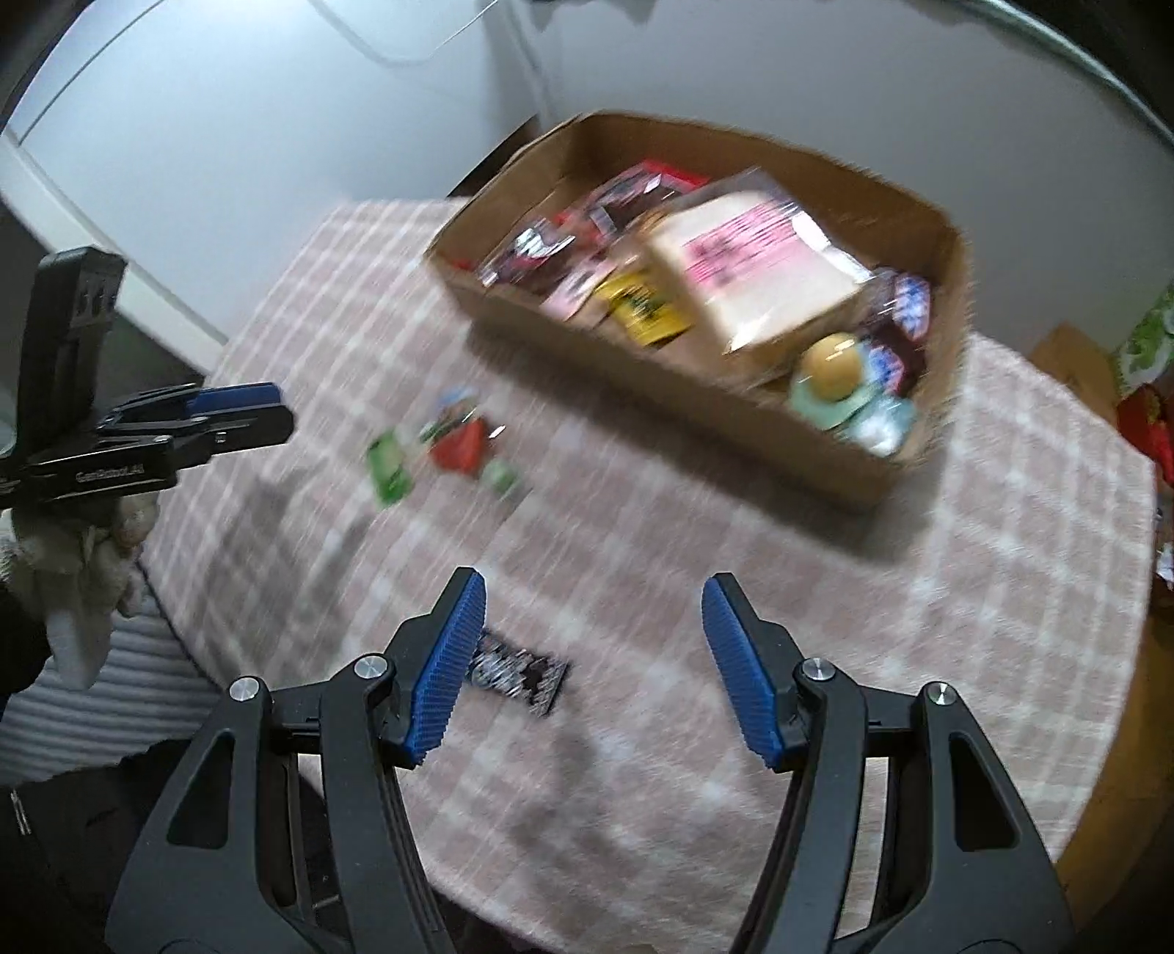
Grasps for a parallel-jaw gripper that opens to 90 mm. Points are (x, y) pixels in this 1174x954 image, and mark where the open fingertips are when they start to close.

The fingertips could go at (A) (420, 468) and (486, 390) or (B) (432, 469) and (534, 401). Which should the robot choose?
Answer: A

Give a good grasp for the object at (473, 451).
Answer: [[442, 480], [497, 402]]

